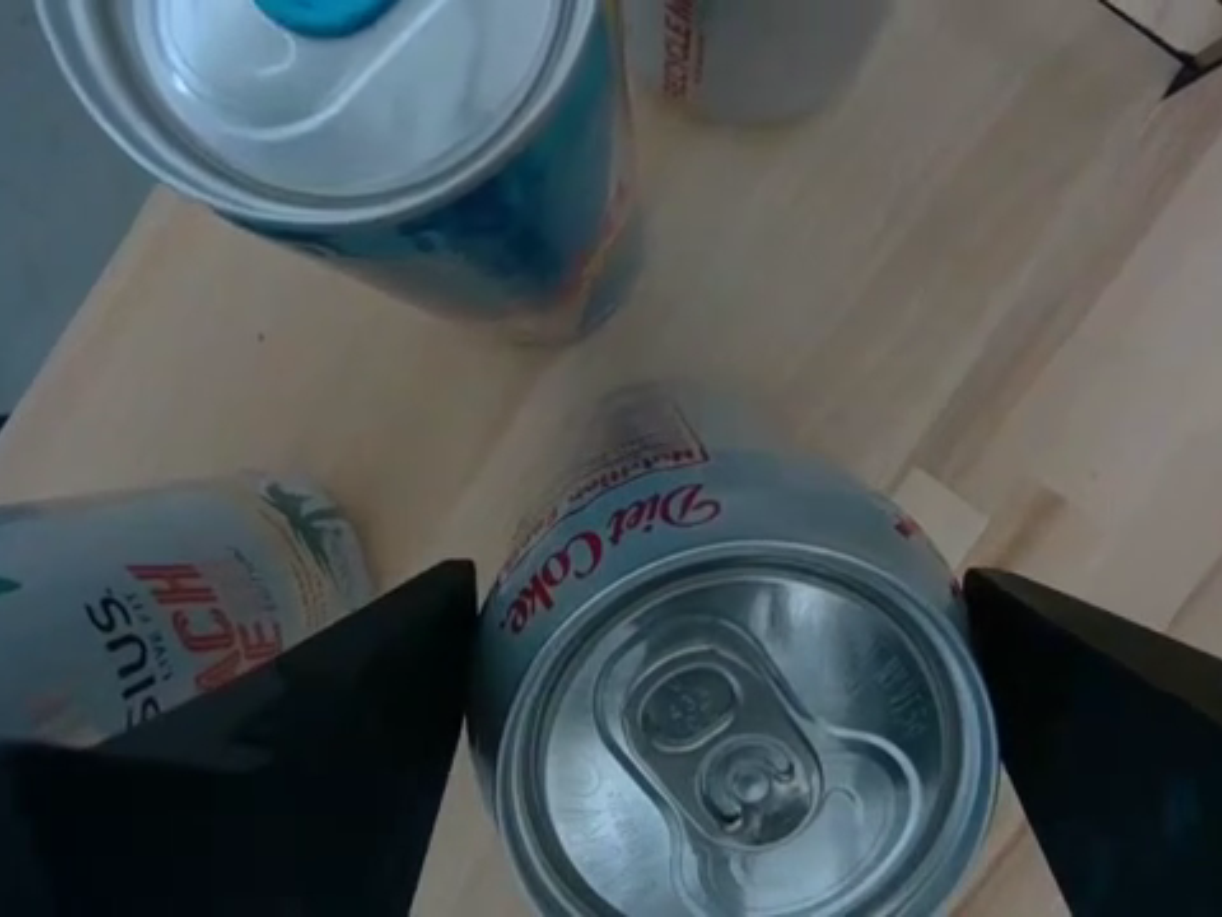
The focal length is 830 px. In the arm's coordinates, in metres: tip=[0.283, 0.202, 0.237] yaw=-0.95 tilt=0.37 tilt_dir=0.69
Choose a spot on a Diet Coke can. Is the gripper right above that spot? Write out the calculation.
Diet Coke can: at (726, 739)
Where the gripper would land: (743, 610)
Error right in the picture ≈ -0.003 m
Error up in the picture ≈ -0.010 m
Picture right, in the arm's axes = (cos(yaw), sin(yaw)) = (cos(-0.95), sin(-0.95)) = (0.582, -0.813)
Picture up, in the arm's axes = (-sin(yaw), cos(yaw)) = (0.813, 0.582)
Move = error right × picture right + error up × picture up = -0.003 × (0.582, -0.813) + (-0.010) × (0.813, 0.582) = (-0.010, -0.003) m
Goal = tip + move = (0.283, 0.202) + (-0.010, -0.003) = (0.273, 0.199) m
Length of the move = √((-0.010)² + (-0.003)²) = 0.010 m
Lined up (within 0.02 m)? 0.010 < 0.02, so yes
